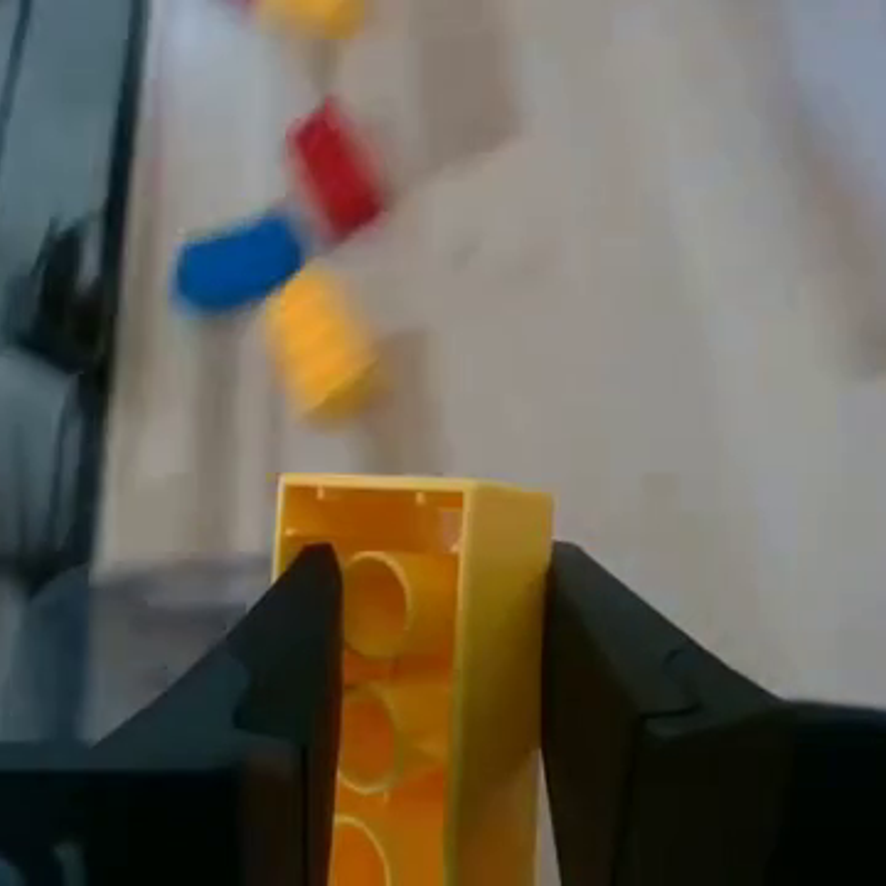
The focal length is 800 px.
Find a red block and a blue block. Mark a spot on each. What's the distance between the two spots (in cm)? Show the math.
Red block: pixel (343, 193), depth ~ 34.9 cm
Blue block: pixel (239, 262), depth ~ 36.7 cm
Gap across the image ~ 5.4 cm
Depth gap = 36.7 - 34.9 = 1.8 cm
Distance = sqrt(gap across the image**2 + depth gap**2) = sqrt(5.4**2 + 1.8**2) = 5.7 cm
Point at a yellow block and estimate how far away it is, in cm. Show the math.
Position in the image: (316, 335)
Opposite edges: (276, 366), (359, 324)
Span in pixels = sqrt((359 - 276)**2 + (366 - 324)**2) = 93 px
Actual span ~ 3.9 cm
Distance = focal length * actual span / span in pixels = 800 * 3.9 / 93 = 33.5 cm
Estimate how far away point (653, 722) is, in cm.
6.0
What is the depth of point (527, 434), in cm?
28.3
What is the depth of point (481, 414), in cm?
29.4
